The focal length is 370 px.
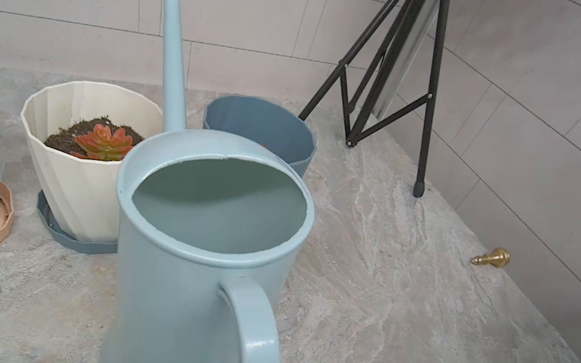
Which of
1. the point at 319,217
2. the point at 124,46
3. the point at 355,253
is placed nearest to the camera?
the point at 355,253

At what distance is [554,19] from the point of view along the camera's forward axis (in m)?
0.73

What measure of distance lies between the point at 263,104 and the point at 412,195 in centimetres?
30.1

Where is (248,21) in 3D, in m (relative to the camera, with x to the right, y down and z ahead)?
(-0.086, -0.273, 0.749)

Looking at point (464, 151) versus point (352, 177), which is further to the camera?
point (464, 151)

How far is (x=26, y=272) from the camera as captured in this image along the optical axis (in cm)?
33.5

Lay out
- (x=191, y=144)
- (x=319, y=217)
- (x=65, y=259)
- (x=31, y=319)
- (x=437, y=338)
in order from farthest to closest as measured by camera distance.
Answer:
(x=319, y=217) → (x=437, y=338) → (x=65, y=259) → (x=31, y=319) → (x=191, y=144)

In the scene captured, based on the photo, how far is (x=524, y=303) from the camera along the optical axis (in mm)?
543

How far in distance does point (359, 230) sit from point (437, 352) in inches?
7.14

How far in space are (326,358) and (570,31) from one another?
65.1 centimetres

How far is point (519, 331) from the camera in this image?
498 mm

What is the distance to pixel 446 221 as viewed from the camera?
633 mm

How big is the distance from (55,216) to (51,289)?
0.247ft

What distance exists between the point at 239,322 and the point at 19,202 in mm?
373

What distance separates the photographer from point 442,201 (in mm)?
674

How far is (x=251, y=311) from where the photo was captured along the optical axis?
0.16 m

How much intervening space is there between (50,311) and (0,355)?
0.171 feet

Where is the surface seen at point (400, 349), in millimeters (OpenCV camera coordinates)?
(123, 179, 413)

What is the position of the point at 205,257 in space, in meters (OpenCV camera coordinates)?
(-0.042, 0.035, 0.172)

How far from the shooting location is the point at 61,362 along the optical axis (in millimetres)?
284

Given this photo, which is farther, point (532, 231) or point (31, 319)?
point (532, 231)

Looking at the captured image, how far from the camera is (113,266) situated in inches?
14.61
